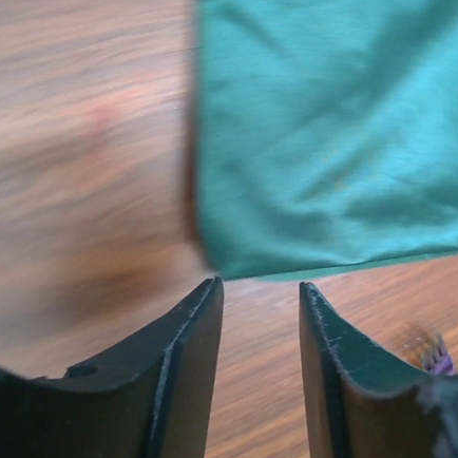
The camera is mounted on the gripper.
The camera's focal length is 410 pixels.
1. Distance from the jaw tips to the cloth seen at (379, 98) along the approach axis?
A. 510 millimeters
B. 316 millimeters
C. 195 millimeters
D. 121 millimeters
D.
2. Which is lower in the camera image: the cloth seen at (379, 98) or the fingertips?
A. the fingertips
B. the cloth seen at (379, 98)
A.
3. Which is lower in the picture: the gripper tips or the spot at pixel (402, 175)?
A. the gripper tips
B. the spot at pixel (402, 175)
A.
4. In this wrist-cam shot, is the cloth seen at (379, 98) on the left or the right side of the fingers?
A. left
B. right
B.
